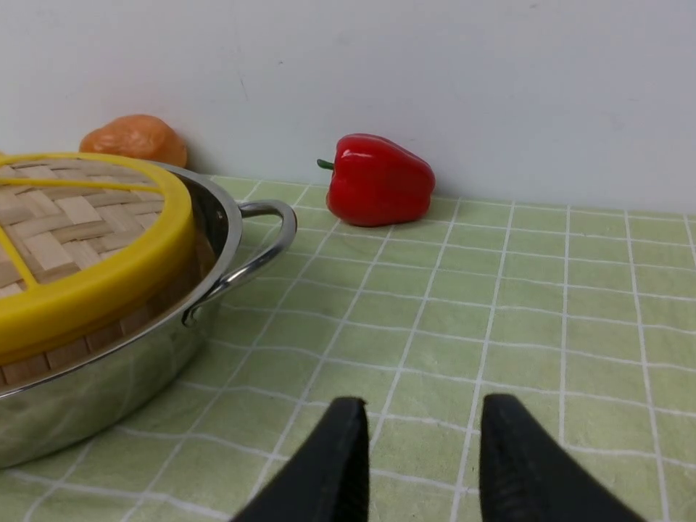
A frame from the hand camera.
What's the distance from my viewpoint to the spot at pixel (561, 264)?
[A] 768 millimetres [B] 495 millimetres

B

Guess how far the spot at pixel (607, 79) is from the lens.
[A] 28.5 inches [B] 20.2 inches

B

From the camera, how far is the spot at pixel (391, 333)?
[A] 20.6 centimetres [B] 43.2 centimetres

B

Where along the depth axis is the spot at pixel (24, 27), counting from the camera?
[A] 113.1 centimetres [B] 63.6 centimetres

B

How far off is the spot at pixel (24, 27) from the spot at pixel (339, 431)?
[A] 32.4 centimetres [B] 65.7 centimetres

B

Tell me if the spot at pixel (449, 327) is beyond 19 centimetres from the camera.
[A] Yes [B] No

A

